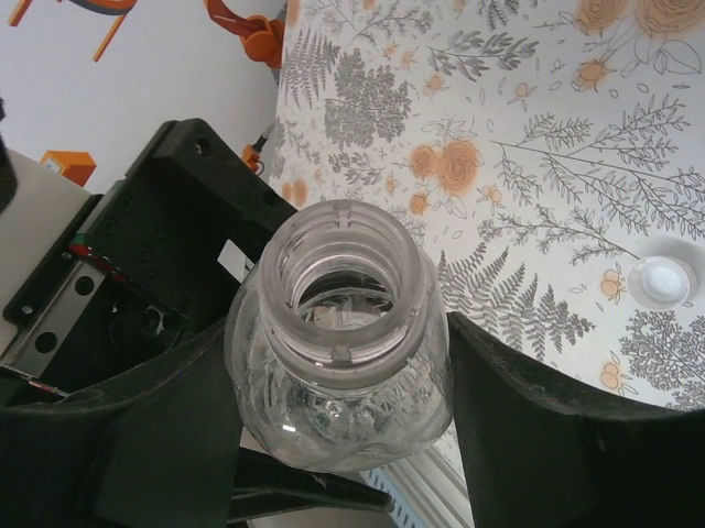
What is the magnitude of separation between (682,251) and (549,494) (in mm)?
229

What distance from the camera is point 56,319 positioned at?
0.439 feet

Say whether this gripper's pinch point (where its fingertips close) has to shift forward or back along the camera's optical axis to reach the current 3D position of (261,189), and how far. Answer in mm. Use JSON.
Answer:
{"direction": "forward", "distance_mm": 21}

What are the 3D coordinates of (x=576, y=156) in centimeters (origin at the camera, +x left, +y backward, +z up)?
(-14.5, -28.1, 6.9)

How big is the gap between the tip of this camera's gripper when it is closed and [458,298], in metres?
0.244

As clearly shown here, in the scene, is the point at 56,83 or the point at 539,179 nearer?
the point at 539,179

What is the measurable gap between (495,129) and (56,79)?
0.531 m

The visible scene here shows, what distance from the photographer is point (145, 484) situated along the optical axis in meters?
0.070

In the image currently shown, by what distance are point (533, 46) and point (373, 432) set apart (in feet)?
0.955

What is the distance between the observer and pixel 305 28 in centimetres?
54.9

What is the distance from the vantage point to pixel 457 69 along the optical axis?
35.5 cm

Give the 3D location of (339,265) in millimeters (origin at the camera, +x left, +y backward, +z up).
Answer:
(4, -129, -1)

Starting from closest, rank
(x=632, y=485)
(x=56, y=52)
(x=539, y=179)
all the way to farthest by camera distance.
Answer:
(x=632, y=485) < (x=539, y=179) < (x=56, y=52)

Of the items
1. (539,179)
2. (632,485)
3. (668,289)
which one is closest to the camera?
(632,485)

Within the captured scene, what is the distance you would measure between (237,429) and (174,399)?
4.7 cm

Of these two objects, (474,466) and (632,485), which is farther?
(474,466)

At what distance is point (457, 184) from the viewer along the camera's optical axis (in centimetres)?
36.5

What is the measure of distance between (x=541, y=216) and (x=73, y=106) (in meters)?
0.576

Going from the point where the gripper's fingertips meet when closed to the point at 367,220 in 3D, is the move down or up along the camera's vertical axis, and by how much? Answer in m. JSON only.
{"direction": "up", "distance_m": 0.031}

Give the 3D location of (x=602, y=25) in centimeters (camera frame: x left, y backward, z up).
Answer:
(-15.1, -26.1, 14.4)

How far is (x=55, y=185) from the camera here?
0.449 ft

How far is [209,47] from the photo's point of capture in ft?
2.008

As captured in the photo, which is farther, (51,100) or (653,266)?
(51,100)

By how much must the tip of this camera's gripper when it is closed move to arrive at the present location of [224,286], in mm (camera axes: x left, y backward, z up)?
(52, -29, 9)

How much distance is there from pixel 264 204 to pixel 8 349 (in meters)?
0.094

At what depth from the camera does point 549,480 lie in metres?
0.068

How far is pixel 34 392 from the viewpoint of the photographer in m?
0.117
